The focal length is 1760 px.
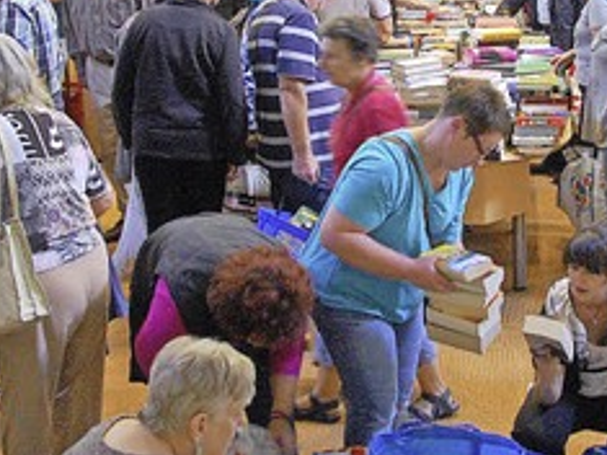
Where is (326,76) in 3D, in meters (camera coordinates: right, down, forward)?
(0.08, -0.54, 6.33)

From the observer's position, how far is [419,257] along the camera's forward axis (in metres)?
4.79

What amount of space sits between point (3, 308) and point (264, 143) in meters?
2.09

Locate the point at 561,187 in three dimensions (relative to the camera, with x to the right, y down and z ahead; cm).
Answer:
(113, -18, 766)

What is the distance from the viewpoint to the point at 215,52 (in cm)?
638

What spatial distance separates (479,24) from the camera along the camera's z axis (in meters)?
9.66

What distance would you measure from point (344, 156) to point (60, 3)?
3509 millimetres

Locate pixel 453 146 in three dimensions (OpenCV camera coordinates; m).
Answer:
(0.41, -0.22, 4.75)

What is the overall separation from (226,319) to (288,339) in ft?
0.54

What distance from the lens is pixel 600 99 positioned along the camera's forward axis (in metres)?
6.69

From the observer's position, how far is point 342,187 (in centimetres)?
473

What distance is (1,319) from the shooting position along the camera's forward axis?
4900 mm

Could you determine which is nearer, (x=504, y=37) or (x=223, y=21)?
(x=223, y=21)

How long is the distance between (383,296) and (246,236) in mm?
448

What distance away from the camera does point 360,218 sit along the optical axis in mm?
4691

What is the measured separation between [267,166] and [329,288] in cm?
210

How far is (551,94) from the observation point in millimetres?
7786

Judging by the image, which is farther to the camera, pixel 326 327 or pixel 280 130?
pixel 280 130

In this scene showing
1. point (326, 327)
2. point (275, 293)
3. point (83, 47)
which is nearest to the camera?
point (275, 293)

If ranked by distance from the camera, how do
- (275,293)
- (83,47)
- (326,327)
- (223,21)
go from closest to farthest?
(275,293), (326,327), (223,21), (83,47)

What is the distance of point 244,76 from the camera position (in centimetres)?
670

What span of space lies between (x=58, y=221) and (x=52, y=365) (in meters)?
0.45
